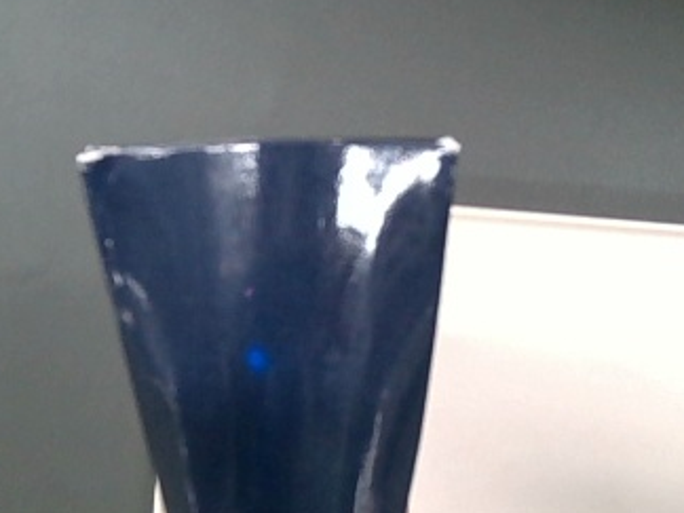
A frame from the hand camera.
Query: Tell me the distance between the camera and the tray seen at [655, 442].
Result: about 42.3 centimetres
Query: How far is the tray seen at [655, 442] away from the spot at [488, 45]?
Result: about 22.4 centimetres
Query: Less than 60 centimetres from the camera: is that where the spot at [480, 476] is?
Result: yes
Query: How far apart, point to point, are the spot at [224, 381] and the spot at [480, 476]?
Result: about 34.8 centimetres
Query: Which lies at a shorter distance from the camera: the spot at [564, 136] or the spot at [279, 387]?
Result: the spot at [279, 387]
Query: Can you tell how far the spot at [488, 45] is from the camera?
Result: about 41.8 centimetres
Query: Kindly provide the distance between the spot at [355, 313] and the spot at [279, 387].
Result: about 1.3 centimetres
